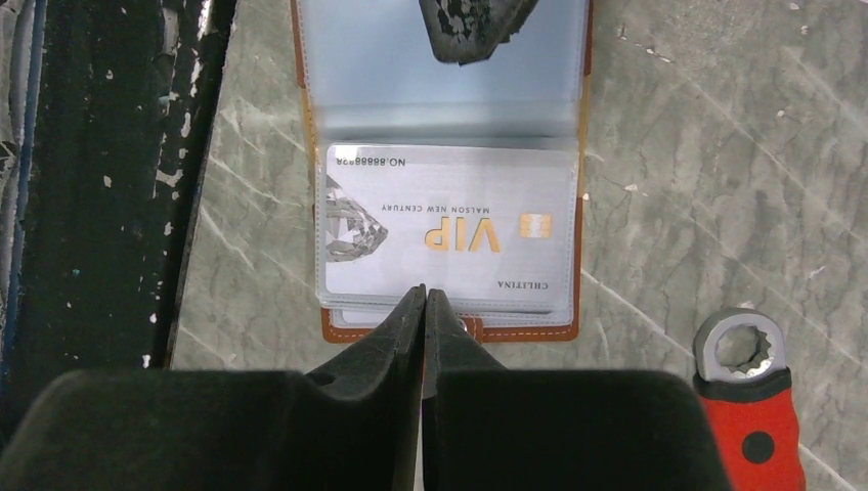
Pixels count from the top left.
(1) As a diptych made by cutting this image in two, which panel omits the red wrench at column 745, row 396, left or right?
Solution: Left.
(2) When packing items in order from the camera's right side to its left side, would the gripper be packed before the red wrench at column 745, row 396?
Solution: No.
